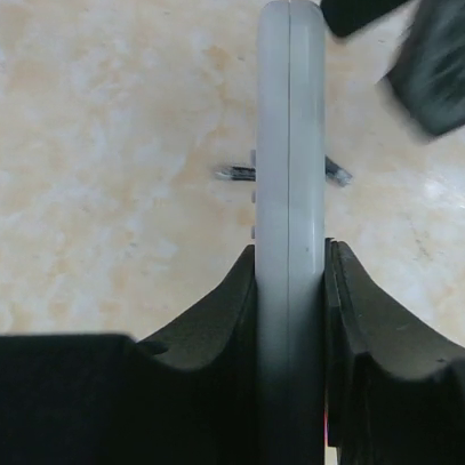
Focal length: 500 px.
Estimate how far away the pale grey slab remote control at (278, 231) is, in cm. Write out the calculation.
True span ≈ 1.6 cm
Edges: (254, 231), (322, 232)
Span in pixels = √((322 - 254)² + (232 - 231)²) = 68 px
Depth = focal length × true span / span in pixels = 500 × 1.6 / 68 = 11.8 cm
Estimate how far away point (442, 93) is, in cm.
7.3
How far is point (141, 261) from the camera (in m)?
0.32
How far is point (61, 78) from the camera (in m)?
0.33
